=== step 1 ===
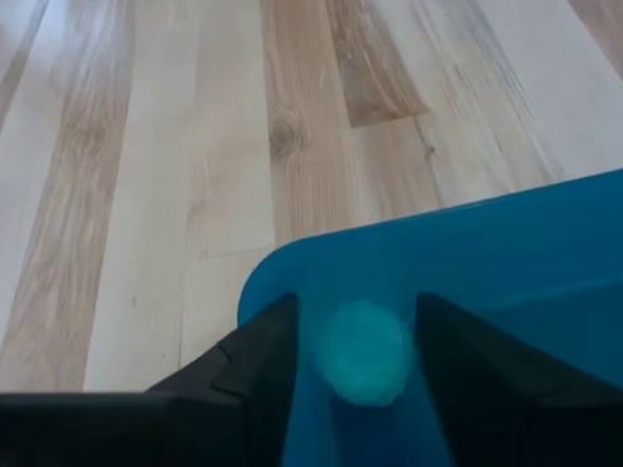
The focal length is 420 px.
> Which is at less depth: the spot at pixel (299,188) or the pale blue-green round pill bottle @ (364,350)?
pale blue-green round pill bottle @ (364,350)
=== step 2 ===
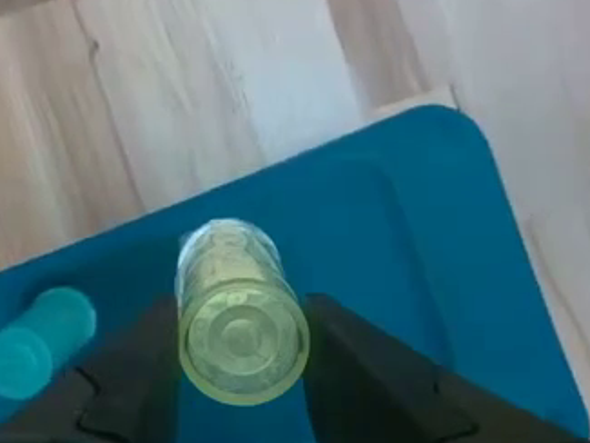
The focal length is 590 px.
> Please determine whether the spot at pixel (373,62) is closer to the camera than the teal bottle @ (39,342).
no
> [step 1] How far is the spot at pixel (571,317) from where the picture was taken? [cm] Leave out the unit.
15.2
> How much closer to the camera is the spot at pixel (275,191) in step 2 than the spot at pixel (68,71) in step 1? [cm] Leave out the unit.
4.9
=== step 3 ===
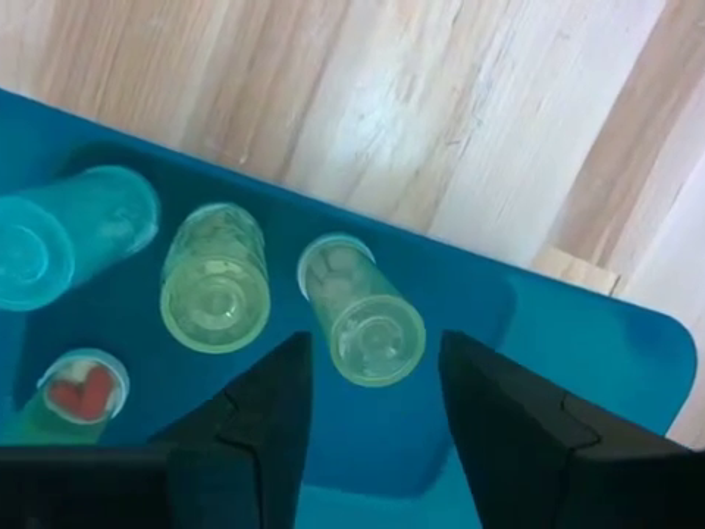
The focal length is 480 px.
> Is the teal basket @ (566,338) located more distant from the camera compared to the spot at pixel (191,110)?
yes
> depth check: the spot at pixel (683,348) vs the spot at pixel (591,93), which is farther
spot at pixel (591,93)
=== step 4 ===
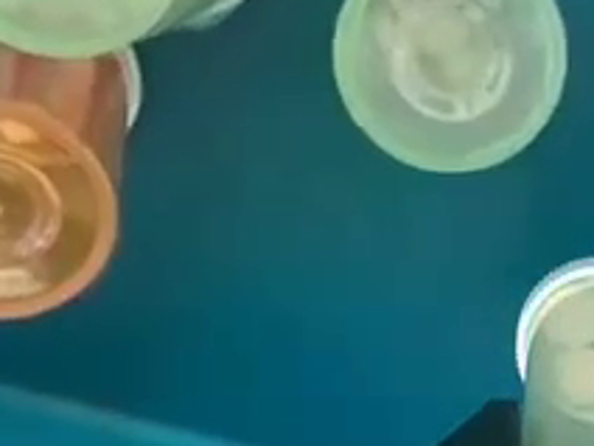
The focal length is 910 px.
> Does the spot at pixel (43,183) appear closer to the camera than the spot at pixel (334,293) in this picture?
yes
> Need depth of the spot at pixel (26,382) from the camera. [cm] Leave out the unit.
17.8
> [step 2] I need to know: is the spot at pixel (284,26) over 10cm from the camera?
yes
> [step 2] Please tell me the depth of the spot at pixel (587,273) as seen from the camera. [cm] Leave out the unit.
27.5
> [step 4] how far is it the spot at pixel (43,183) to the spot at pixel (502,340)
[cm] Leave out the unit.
9.5
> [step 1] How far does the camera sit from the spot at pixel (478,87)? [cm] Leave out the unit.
21.5
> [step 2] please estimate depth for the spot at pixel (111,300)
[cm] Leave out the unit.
23.6
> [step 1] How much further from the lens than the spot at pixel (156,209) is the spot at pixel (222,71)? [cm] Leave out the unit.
4.4
